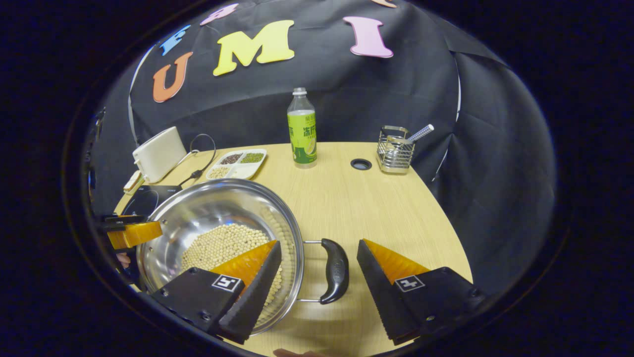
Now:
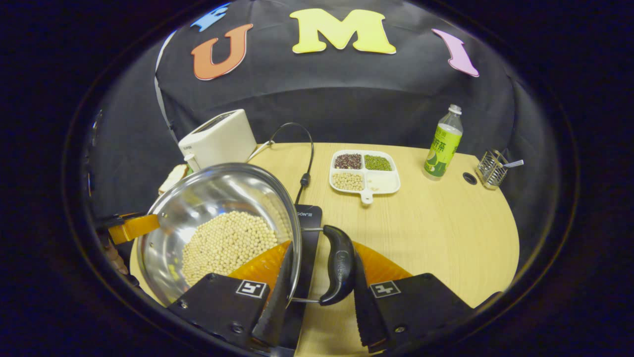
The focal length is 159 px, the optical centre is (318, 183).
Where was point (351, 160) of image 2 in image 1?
[233, 158]
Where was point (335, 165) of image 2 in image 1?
[219, 163]
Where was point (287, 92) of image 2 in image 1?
[209, 109]
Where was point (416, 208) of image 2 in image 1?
hidden
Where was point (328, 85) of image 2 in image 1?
[236, 99]
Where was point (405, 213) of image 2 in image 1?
hidden
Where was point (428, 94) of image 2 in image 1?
[329, 88]
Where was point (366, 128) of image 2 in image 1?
[270, 131]
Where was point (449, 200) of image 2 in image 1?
[310, 184]
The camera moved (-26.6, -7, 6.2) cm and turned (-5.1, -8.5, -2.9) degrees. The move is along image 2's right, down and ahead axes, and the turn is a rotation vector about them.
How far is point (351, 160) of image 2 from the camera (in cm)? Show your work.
In image 1: (233, 158)
Lens distortion: too large to triangulate
Depth by eye ≈ 38.5 cm
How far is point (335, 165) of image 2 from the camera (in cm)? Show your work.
In image 1: (219, 163)
Lens distortion: too large to triangulate
Depth by eye ≈ 37.7 cm
